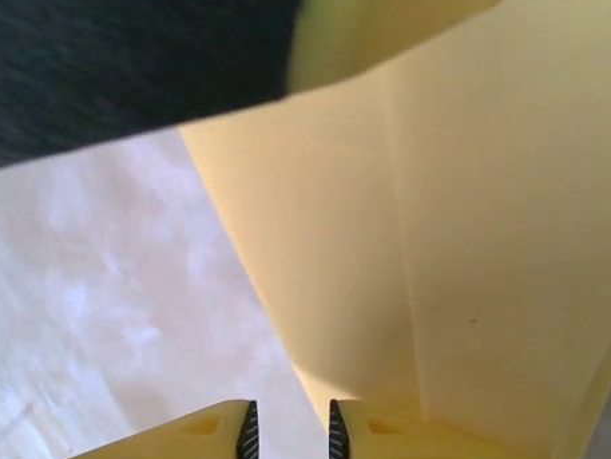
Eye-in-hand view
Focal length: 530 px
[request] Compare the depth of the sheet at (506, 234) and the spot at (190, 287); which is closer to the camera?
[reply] the sheet at (506, 234)
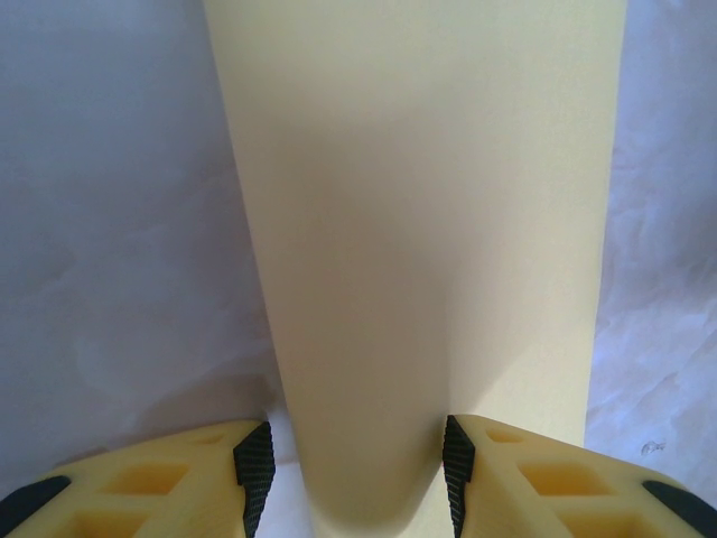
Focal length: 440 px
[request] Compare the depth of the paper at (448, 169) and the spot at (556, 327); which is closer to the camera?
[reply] the paper at (448, 169)
